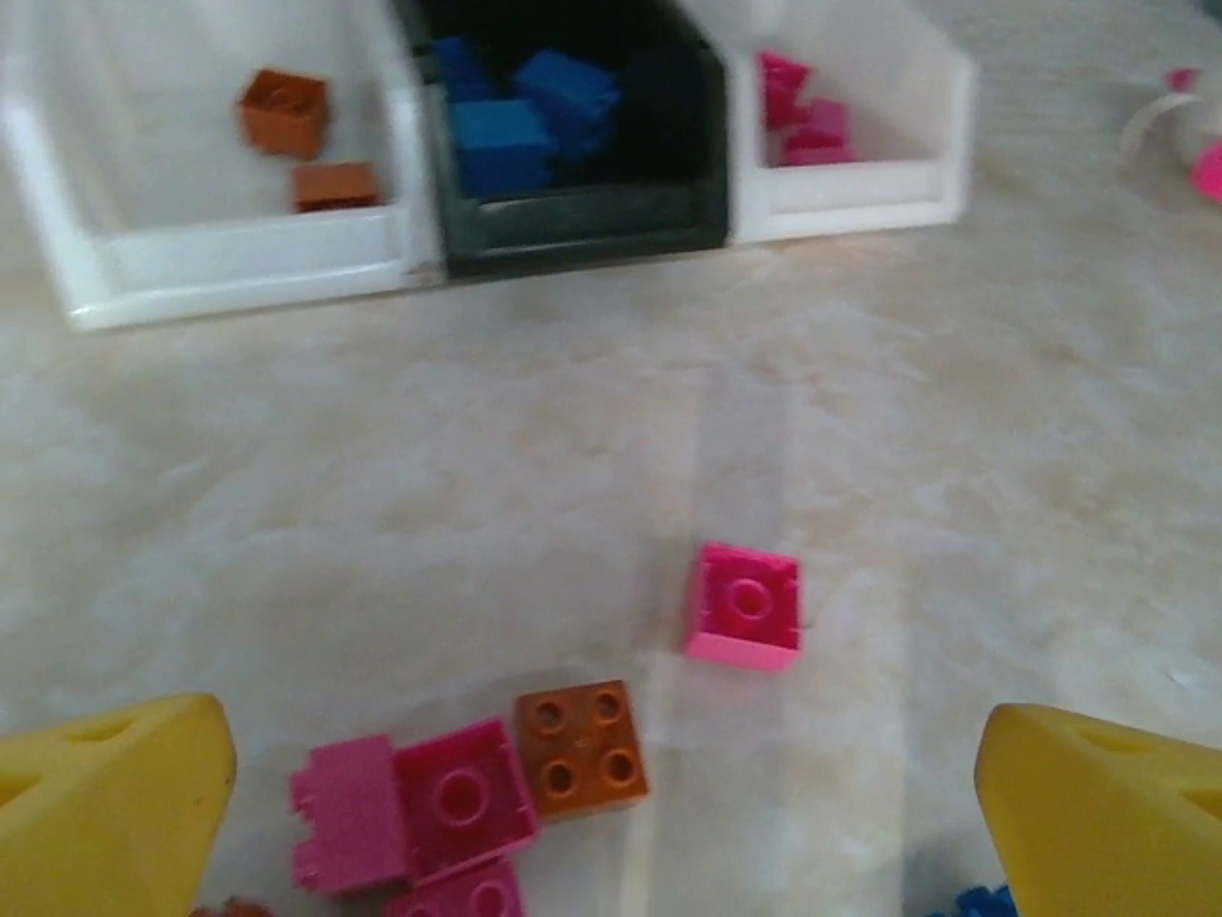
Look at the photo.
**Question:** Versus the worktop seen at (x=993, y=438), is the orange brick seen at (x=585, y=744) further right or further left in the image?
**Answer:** left

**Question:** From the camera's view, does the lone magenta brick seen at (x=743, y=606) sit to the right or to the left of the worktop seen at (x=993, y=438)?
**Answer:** left

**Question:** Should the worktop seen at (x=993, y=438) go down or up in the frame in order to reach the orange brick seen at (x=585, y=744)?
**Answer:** down

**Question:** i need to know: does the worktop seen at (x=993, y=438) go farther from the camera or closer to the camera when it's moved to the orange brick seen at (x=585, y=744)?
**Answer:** closer

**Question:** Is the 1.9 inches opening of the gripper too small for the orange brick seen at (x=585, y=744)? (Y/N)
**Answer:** N.

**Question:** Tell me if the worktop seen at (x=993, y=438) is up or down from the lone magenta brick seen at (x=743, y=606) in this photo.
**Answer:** up

